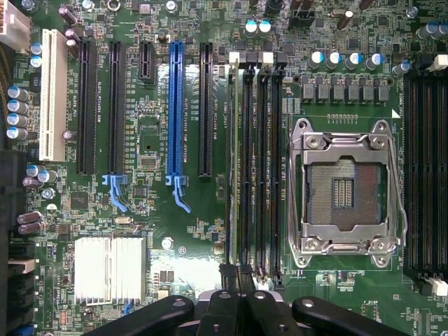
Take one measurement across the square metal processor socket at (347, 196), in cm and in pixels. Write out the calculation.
Physical span ≈ 8.3 cm
Endpoints: (347, 133), (347, 254)
Span in pixels = 254 - 133 = 121 px
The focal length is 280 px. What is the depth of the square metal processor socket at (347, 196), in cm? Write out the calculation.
Distance from the camera = focal length · physical span / span in pixels = 280 · 8.3 / 121 = 19.2 cm
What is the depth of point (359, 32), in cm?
19.5
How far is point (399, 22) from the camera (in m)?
0.20
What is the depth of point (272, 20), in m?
0.19
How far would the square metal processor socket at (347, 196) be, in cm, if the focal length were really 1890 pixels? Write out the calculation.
Distance from the camera = focal length · physical span / span in pixels = 1890 · 8.3 / 121 = 129.6 cm
